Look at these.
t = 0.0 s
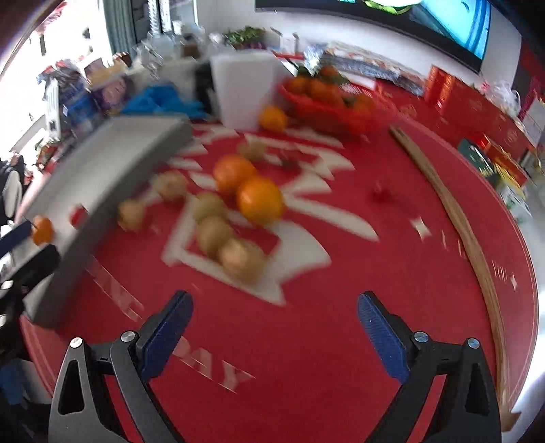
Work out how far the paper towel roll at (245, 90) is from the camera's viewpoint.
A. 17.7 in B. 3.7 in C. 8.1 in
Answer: C
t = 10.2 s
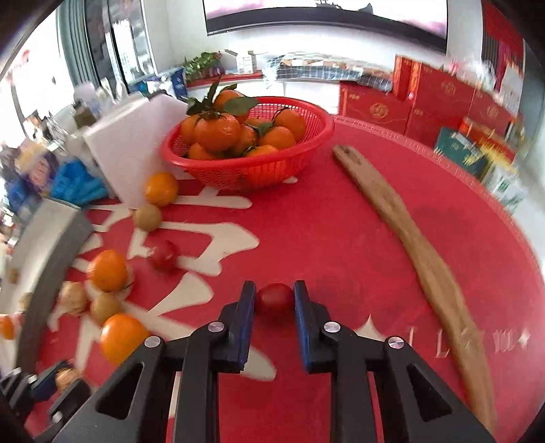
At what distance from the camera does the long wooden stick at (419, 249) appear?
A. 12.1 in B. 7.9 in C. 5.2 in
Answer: C
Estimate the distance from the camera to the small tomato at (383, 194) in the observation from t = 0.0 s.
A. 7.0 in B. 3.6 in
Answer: A
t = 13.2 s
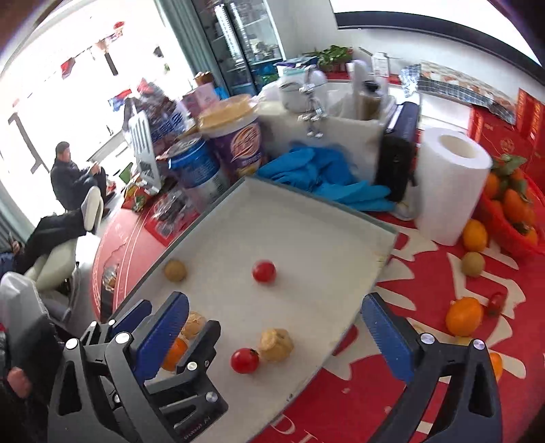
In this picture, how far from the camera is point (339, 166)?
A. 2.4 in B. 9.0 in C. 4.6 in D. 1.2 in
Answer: B
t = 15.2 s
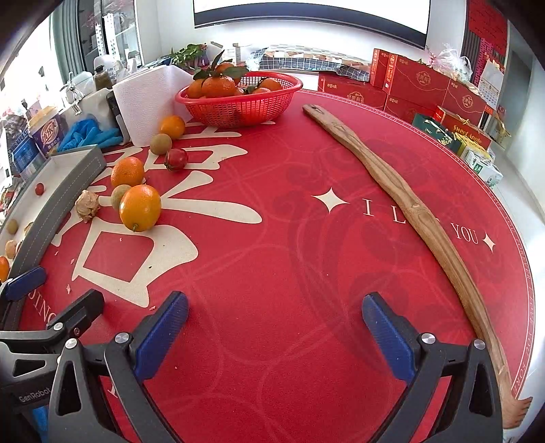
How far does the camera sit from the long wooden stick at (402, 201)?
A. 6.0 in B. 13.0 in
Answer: A
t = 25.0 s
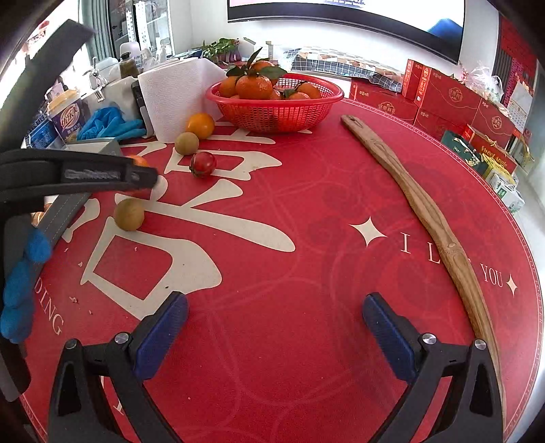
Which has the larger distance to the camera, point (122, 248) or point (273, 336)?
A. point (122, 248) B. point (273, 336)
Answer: A
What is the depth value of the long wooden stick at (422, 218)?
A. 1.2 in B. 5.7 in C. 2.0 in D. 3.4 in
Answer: B
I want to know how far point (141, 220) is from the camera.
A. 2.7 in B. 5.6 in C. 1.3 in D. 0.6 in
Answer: B
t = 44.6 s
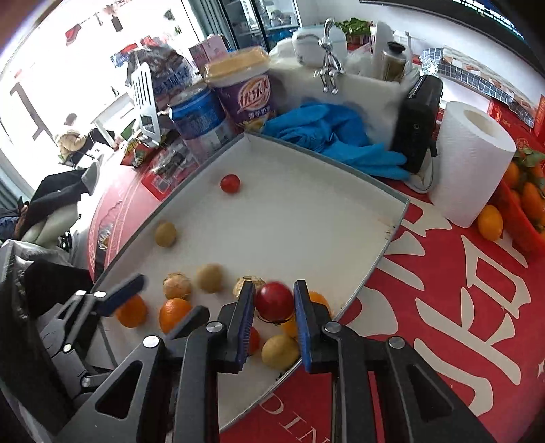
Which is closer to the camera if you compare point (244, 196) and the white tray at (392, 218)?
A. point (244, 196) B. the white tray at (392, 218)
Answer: B
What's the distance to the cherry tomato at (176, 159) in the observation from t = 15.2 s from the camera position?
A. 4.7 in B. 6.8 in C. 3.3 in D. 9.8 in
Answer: B
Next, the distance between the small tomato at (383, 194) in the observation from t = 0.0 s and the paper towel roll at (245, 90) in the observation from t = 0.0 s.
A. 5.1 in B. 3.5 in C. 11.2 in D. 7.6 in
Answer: D
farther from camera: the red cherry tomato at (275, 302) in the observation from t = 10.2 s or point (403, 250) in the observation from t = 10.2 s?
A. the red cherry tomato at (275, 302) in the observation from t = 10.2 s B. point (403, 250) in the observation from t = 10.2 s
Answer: B
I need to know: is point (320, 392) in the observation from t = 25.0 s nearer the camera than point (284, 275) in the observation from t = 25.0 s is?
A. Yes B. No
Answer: A
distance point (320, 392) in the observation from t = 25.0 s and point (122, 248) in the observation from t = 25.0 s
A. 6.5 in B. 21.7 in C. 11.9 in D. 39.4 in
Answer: A
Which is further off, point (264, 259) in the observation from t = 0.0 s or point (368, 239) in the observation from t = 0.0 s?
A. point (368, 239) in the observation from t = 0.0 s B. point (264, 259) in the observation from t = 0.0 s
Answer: A
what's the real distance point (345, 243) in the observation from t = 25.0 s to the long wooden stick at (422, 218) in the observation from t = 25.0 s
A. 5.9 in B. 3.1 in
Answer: B
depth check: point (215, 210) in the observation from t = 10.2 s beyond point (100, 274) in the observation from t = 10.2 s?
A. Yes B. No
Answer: A
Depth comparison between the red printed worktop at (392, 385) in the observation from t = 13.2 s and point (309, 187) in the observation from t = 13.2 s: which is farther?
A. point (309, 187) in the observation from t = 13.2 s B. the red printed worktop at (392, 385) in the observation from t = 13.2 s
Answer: A
